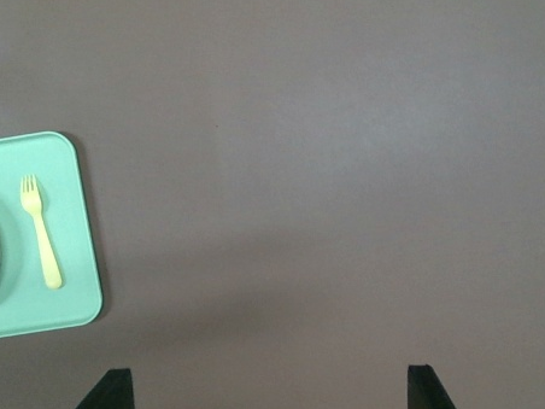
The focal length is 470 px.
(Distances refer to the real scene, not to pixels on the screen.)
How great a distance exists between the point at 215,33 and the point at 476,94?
14.02 inches

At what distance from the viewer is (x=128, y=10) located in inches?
24.67

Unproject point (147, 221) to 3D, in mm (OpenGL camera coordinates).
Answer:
(-168, -23, -644)

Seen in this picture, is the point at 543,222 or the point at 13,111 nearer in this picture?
the point at 543,222

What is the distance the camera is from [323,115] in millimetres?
618

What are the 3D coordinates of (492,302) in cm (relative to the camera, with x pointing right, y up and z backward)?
(30.1, -13.4, -61.8)

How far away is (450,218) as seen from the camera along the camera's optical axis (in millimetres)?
615

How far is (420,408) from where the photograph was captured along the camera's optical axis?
0.131 meters

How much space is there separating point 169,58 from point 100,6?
0.114 meters

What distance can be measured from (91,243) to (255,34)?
0.357 meters

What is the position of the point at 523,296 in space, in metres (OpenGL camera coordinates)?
(0.343, -0.125, -0.614)

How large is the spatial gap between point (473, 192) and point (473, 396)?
0.283m

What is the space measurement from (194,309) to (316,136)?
0.944 ft

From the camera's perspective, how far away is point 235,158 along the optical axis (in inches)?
24.81

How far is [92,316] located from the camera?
0.650 metres

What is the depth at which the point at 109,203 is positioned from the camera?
64.6 centimetres

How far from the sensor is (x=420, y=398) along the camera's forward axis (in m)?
0.130

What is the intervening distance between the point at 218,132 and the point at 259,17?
0.160 metres

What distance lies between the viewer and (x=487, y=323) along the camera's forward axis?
62.0 cm
